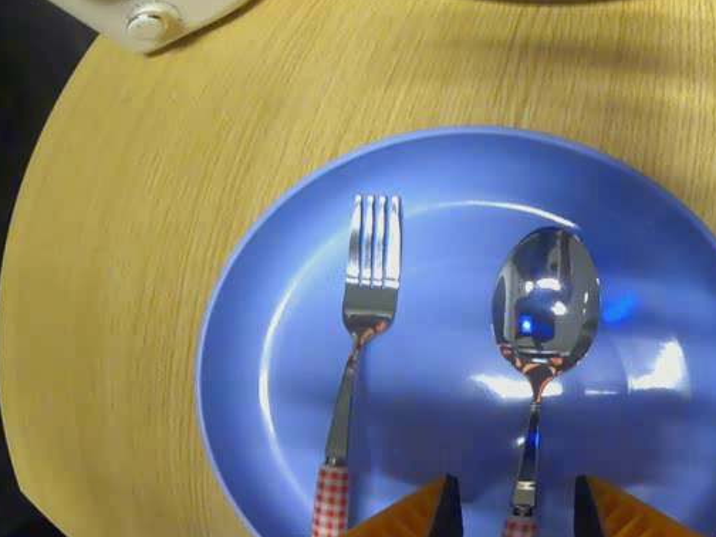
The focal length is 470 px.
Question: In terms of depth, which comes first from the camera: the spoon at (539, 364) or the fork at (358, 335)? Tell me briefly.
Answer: the spoon

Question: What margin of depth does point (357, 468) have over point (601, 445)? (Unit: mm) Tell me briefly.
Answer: Roughly 38 mm.

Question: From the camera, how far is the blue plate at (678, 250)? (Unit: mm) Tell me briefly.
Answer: The blue plate at (678, 250) sits about 121 mm away.

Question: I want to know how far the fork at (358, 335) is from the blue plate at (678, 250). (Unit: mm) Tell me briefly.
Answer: Close to 119 mm.

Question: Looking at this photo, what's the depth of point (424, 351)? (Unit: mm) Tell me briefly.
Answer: Around 168 mm.

